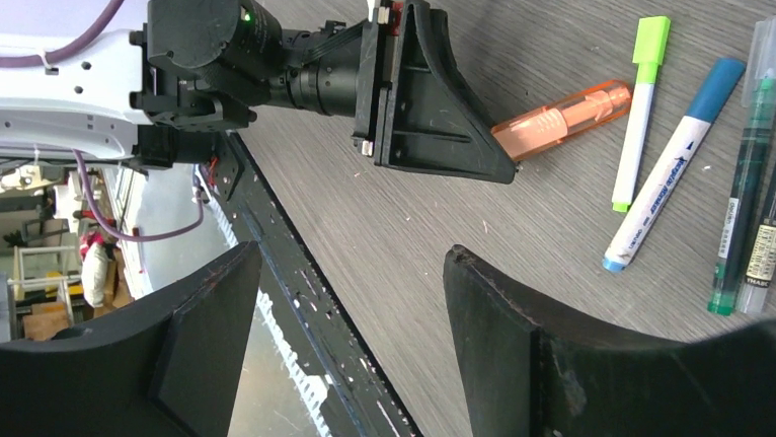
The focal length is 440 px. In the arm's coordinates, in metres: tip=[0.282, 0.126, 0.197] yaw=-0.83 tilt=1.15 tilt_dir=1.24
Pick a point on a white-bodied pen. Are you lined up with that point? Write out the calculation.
White-bodied pen: at (710, 99)
Where the gripper would land if it went straight down: (567, 238)
Offset right in the image ≈ 0.078 m
Offset up in the image ≈ 0.071 m
Image right, in the arm's axes = (cos(yaw), sin(yaw)) = (cos(-0.83), sin(-0.83)) = (0.675, -0.738)
Image up, in the arm's axes = (-sin(yaw), cos(yaw)) = (0.738, 0.675)
Move = offset right × image right + offset up × image up = 0.078 × (0.675, -0.738) + 0.071 × (0.738, 0.675) = (0.105, -0.010) m
New position = tip + move = (0.282, 0.126) + (0.105, -0.010) = (0.387, 0.116) m
Length of the move = √(0.105² + (-0.010)²) = 0.105 m
Lined up (within 0.02 m)? 0.105 ≥ 0.02, so no
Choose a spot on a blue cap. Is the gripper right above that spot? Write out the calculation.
Blue cap: at (724, 74)
Where the gripper would land if it went straight down: (567, 238)
Offset right in the image ≈ 0.083 m
Offset up in the image ≈ 0.082 m
Image right, in the arm's axes = (cos(yaw), sin(yaw)) = (cos(-0.83), sin(-0.83)) = (0.675, -0.738)
Image up, in the arm's axes = (-sin(yaw), cos(yaw)) = (0.738, 0.675)
Move = offset right × image right + offset up × image up = 0.083 × (0.675, -0.738) + 0.082 × (0.738, 0.675) = (0.117, -0.006) m
New position = tip + move = (0.282, 0.126) + (0.117, -0.006) = (0.399, 0.120) m
Length of the move = √(0.117² + (-0.006)²) = 0.117 m
Lined up (within 0.02 m)? 0.117 ≥ 0.02, so no
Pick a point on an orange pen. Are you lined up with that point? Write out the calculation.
Orange pen: at (551, 123)
Where the gripper would land if it went straight down: (567, 238)
Offset right in the image ≈ 0.005 m (measured parallel to the ground, though from here the point appears left of the landing spot)
Offset up in the image ≈ 0.069 m
Image right, in the arm's axes = (cos(yaw), sin(yaw)) = (cos(-0.83), sin(-0.83)) = (0.675, -0.738)
Image up, in the arm's axes = (-sin(yaw), cos(yaw)) = (0.738, 0.675)
Move = offset right × image right + offset up × image up = 0.005 × (0.675, -0.738) + 0.069 × (0.738, 0.675) = (0.054, 0.043) m
New position = tip + move = (0.282, 0.126) + (0.054, 0.043) = (0.336, 0.169) m
Length of the move = √(0.054² + 0.043²) = 0.069 m
Lined up (within 0.02 m)? 0.069 ≥ 0.02, so no
